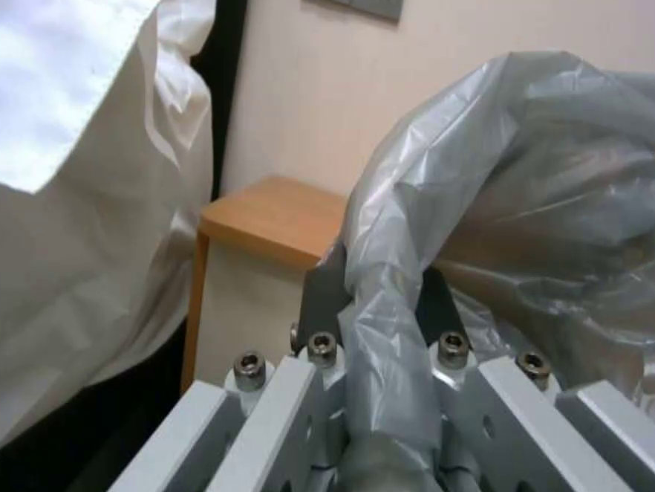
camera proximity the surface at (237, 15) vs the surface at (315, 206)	surface at (315, 206)
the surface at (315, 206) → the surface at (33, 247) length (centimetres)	37.4
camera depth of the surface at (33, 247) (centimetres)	18.8
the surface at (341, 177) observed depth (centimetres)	67.4
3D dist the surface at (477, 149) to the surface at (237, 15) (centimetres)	60.1
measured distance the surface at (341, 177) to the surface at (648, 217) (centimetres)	56.1
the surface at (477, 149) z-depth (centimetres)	11.3
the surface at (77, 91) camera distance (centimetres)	9.6
